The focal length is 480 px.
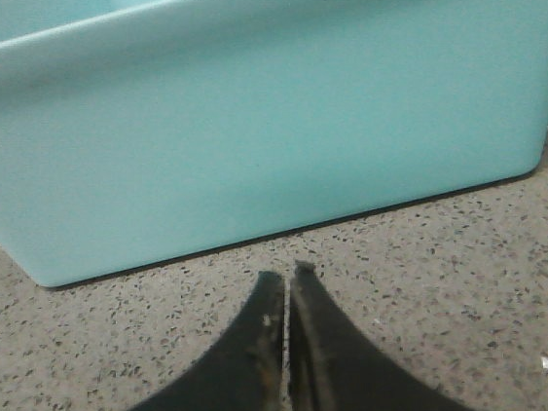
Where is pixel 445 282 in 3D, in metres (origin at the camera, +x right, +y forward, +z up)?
(0.059, 0.167, -0.027)

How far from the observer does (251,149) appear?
17.0 cm

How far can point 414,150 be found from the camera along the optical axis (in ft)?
0.58

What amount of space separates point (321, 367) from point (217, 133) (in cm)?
10.9

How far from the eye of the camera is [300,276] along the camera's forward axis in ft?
0.35

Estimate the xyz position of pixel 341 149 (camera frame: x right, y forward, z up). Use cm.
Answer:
(2.5, 17.4, 2.0)

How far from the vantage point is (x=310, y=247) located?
0.638 feet

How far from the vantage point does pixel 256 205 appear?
0.615 ft

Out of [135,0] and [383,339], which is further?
[135,0]

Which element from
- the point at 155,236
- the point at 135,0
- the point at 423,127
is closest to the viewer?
the point at 423,127

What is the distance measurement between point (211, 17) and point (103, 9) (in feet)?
0.94

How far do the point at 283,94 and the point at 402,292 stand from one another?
79 millimetres

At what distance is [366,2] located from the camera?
14.1cm

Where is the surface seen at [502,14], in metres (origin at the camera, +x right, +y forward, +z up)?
(0.071, 0.148, 0.060)

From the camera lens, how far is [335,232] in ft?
0.65

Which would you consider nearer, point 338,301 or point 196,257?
point 338,301

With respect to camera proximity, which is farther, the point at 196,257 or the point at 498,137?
the point at 196,257

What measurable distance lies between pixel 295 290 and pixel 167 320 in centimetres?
9.6

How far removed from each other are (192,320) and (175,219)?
39 millimetres

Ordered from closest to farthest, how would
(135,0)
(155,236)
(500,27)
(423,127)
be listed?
(500,27) < (423,127) < (155,236) < (135,0)

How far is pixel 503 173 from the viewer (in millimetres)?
192

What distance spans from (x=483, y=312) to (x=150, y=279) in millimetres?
127

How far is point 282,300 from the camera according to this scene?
9.7 centimetres
